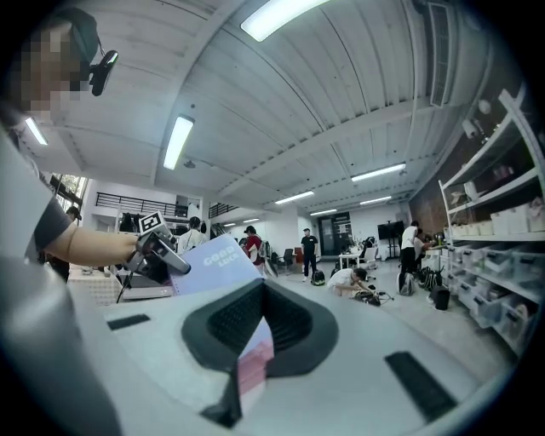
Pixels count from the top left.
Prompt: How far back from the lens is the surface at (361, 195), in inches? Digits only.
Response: 171.5

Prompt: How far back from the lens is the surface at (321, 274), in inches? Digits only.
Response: 123.9

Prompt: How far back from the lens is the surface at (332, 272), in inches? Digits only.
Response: 125.5

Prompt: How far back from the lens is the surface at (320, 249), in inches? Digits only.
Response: 216.2

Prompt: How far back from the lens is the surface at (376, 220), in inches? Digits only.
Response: 174.5

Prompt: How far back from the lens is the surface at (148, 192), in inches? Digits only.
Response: 234.7

